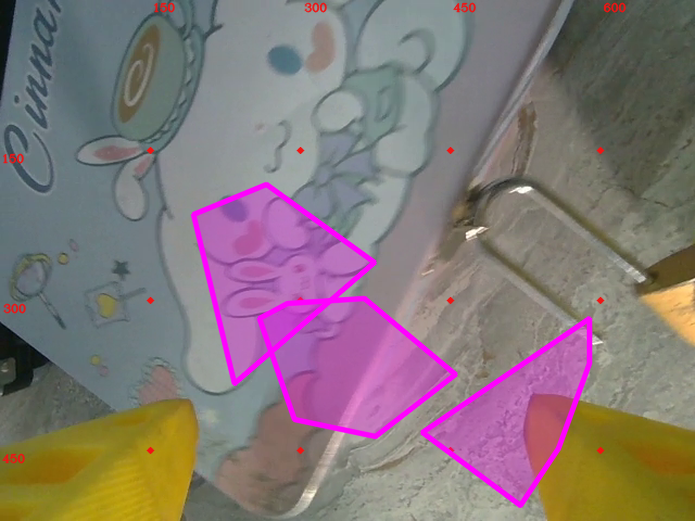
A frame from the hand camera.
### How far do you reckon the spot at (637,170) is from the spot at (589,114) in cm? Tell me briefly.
Estimated: 2.4 centimeters.

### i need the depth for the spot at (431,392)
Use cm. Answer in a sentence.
I'd say 16.8 centimeters.

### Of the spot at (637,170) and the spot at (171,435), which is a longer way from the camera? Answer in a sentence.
It would be the spot at (637,170).

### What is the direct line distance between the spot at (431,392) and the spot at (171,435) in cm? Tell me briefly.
11.0 centimeters

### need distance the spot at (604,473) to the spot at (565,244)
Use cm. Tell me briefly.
approx 9.4 centimeters

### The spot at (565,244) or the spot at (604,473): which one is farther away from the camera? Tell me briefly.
The spot at (565,244), I'd say.

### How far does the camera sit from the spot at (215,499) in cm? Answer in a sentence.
It's about 21.5 centimeters away.

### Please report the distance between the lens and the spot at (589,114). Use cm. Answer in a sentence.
The depth is 13.7 centimeters.

